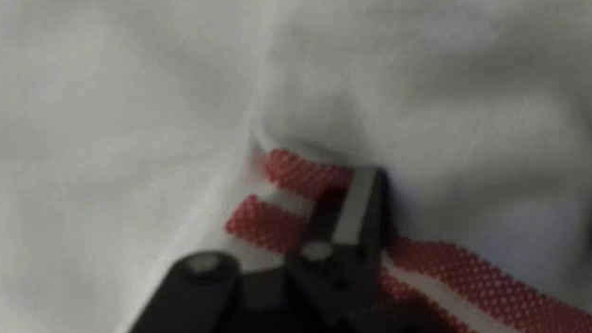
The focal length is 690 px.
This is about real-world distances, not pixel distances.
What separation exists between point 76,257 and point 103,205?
0.054 ft

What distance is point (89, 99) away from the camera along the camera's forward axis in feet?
0.560

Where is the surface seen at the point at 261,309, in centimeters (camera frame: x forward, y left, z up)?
(11.0, 0.5, -2.2)

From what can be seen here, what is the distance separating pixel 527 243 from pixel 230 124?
0.075 meters

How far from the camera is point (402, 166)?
0.501ft

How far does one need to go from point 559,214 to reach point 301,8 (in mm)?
74

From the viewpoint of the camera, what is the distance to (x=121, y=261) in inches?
7.21

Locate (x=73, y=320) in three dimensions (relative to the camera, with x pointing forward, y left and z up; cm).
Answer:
(19.1, 5.8, -4.0)

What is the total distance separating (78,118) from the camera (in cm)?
17.3

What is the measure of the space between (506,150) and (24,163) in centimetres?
11.6

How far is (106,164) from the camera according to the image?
176mm

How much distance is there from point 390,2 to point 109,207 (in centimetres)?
8.8

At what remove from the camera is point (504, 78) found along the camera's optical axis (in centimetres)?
14.7

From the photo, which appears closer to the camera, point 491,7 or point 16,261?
point 491,7

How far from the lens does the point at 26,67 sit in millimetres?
169

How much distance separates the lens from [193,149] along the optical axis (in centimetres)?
17.2

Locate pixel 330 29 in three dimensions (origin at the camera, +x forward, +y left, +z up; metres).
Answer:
(0.148, -0.008, 0.030)

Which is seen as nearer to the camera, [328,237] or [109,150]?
[328,237]

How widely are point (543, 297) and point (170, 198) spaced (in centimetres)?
9.2

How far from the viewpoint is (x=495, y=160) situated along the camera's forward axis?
5.86 inches
